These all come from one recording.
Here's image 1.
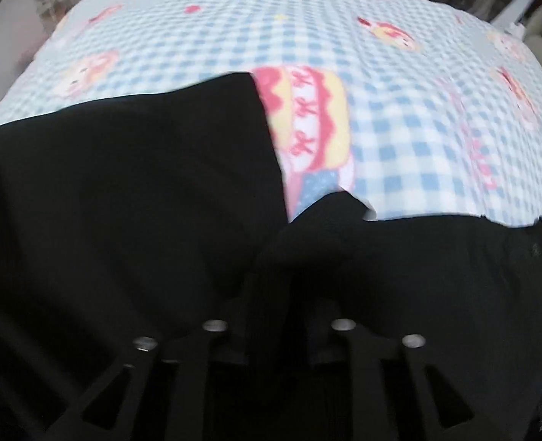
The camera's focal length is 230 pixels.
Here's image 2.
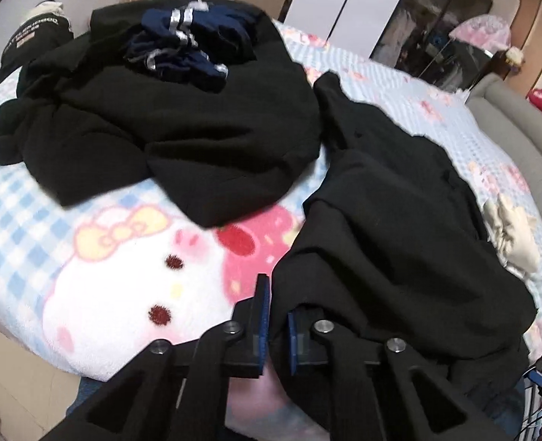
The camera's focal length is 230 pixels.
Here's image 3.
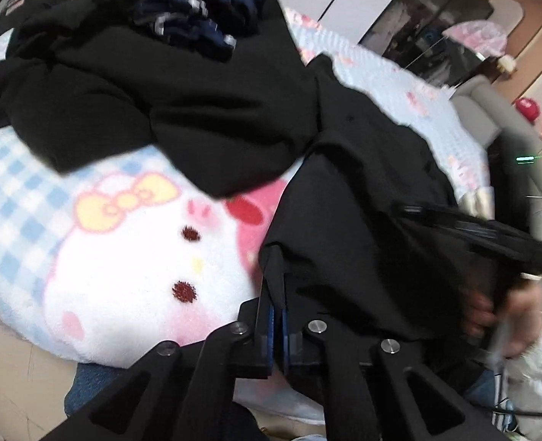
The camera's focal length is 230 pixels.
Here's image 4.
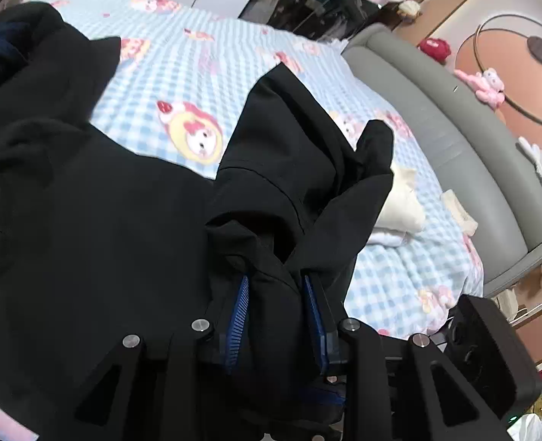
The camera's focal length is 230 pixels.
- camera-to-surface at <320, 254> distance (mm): 129
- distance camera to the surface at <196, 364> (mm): 66
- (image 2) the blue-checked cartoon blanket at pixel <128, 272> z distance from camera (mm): 115
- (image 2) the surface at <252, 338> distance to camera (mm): 76
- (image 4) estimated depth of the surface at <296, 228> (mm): 136
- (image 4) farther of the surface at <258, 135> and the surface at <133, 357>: surface at <258, 135>
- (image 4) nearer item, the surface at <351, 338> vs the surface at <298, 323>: surface at <351, 338>
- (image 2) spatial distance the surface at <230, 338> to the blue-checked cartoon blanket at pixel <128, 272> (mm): 81
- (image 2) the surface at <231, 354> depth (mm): 71
